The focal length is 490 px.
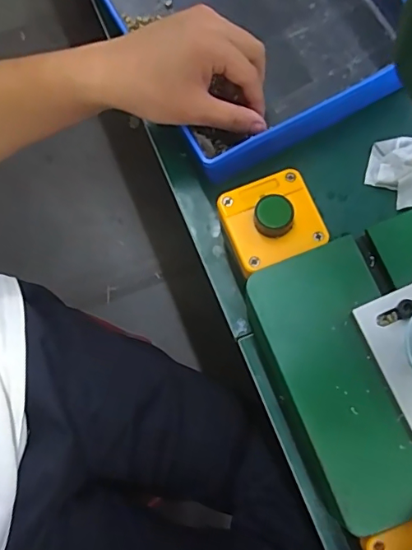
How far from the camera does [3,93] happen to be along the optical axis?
418 mm

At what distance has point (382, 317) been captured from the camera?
1.036ft

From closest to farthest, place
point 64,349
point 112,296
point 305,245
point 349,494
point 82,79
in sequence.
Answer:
point 349,494 → point 305,245 → point 82,79 → point 64,349 → point 112,296

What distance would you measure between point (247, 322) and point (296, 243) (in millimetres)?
83

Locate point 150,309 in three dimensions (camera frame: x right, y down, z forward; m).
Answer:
(-0.133, 0.091, 1.213)

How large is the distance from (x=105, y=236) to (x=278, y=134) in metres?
0.907

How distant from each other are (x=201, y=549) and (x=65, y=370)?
214 mm

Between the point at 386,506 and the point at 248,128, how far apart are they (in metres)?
0.306

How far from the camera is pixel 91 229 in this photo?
4.214 feet

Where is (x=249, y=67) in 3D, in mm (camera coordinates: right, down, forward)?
(35, -156, 401)

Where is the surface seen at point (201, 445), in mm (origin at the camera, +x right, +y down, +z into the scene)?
(-4, 177, 481)

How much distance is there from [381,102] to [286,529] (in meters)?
0.395

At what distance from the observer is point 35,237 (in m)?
1.268

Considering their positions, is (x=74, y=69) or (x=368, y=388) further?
(x=74, y=69)

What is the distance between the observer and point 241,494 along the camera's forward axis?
1.481 ft

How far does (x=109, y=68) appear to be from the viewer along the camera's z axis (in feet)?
1.292

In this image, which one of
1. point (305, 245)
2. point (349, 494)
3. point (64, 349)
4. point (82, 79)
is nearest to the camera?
point (349, 494)

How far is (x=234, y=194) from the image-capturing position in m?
0.372

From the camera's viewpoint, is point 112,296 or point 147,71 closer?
point 147,71

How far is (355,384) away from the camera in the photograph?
0.310m

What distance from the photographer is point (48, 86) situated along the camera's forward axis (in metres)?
0.409

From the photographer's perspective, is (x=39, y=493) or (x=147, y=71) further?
(x=39, y=493)

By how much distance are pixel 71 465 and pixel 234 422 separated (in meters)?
0.168
